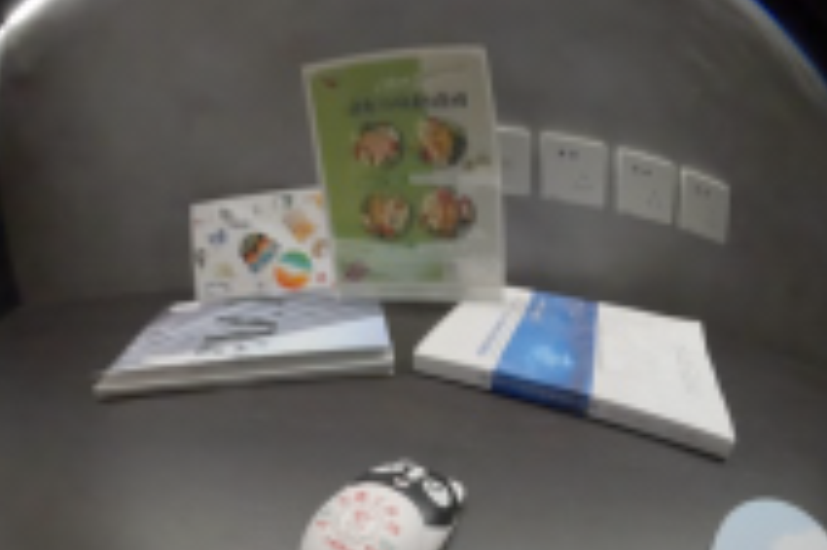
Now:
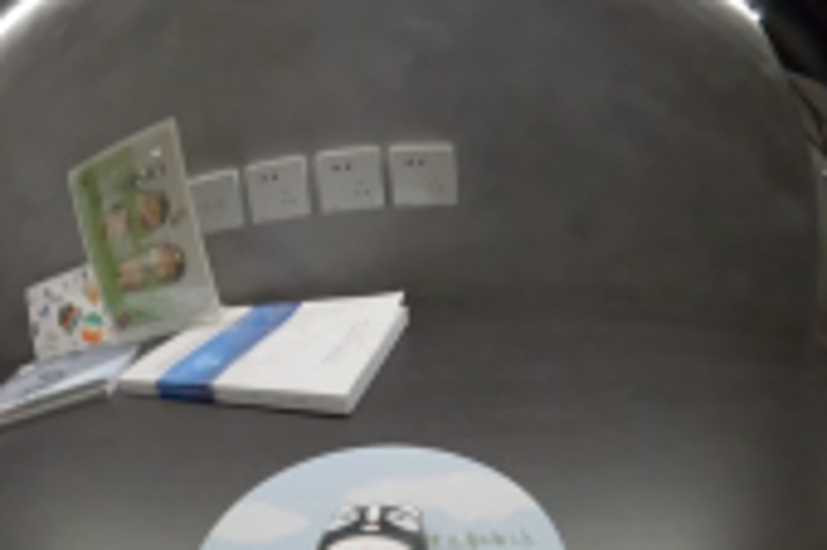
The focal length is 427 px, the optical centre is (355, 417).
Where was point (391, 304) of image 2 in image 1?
[693, 332]
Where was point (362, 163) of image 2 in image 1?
[660, 174]
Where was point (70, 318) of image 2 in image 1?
[259, 253]
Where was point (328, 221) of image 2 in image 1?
[617, 221]
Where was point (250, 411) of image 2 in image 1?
[630, 436]
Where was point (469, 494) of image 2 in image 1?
[818, 546]
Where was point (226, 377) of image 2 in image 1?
[597, 386]
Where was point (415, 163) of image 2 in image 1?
[702, 191]
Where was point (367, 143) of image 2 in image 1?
[659, 156]
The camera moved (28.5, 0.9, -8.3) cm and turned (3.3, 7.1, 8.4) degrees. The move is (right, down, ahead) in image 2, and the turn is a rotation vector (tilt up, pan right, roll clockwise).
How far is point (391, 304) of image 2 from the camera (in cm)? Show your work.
Same point in image 1: (693, 332)
Lens distortion: too large to triangulate
Estimated depth ≈ 50.0 cm
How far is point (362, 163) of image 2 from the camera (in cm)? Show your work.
Same point in image 1: (660, 174)
Lens distortion: too large to triangulate
Estimated depth ≈ 51.3 cm
